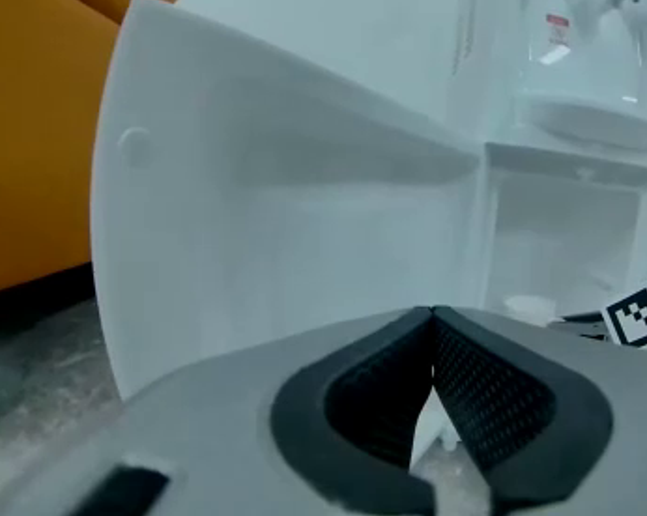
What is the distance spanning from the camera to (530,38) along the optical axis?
0.641ft

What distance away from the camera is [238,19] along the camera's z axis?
0.586m

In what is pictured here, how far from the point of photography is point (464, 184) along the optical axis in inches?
9.48

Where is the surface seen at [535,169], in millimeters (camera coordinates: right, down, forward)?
(234, -90, 244)

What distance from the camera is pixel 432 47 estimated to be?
19.29 inches

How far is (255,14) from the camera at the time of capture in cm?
57.2

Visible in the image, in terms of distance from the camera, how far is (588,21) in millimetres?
162

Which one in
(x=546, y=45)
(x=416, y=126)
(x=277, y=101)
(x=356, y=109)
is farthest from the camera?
(x=546, y=45)

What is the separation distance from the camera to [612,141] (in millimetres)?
179

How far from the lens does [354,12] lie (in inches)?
20.20

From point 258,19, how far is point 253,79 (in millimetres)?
718

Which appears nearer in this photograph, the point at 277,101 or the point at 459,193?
the point at 277,101

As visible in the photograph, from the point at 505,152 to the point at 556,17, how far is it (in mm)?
207

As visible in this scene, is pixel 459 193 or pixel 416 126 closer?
pixel 416 126

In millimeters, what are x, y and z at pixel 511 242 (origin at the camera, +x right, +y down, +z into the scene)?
(271, -10, 359)

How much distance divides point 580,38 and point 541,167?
19.1 centimetres

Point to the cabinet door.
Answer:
(279,217)

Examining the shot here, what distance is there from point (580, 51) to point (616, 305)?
31.5cm
